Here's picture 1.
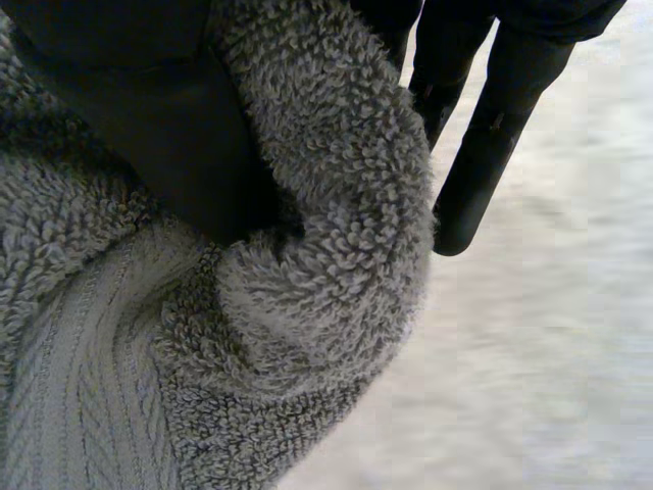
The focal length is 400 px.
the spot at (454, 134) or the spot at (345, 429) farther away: the spot at (454, 134)
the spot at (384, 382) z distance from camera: 18.4 inches
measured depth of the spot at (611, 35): 22.3 inches
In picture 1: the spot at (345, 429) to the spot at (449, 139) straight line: 15.4 inches
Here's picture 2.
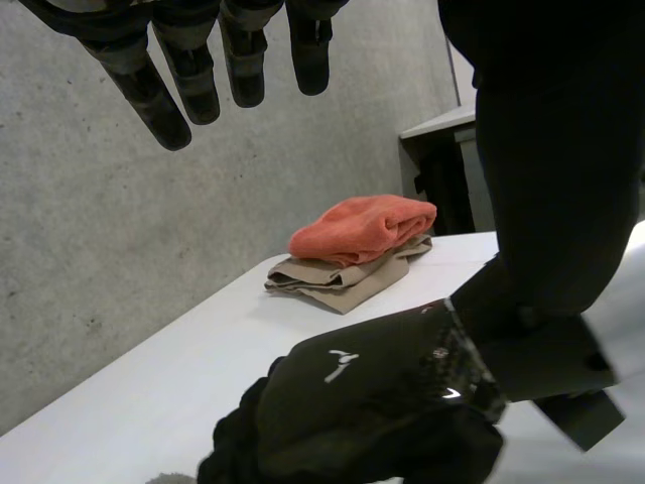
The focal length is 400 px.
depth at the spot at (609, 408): 6.8 inches
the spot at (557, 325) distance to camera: 5.9 inches
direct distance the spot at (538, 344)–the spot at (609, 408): 2.3 inches
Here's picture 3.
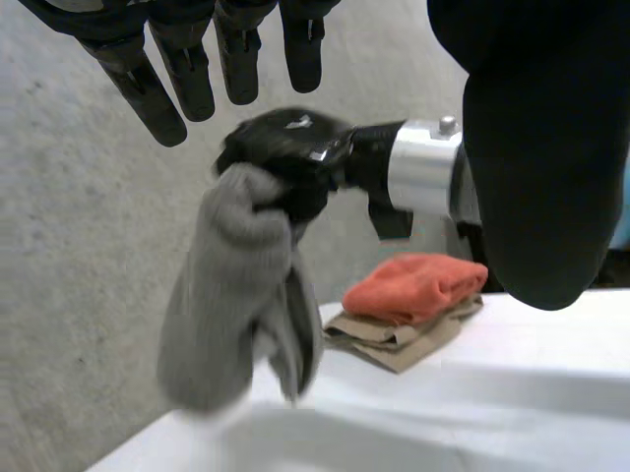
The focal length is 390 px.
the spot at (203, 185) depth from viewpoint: 30.6 inches
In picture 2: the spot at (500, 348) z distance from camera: 6.1 inches
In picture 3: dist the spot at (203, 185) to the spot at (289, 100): 13.8 inches
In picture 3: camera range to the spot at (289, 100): 38.3 inches
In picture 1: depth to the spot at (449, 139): 21.3 inches
